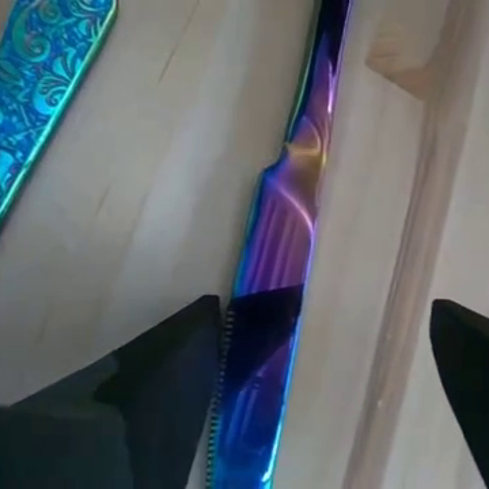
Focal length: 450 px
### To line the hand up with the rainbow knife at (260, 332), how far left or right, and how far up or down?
left by 0.018m and down by 0.003m

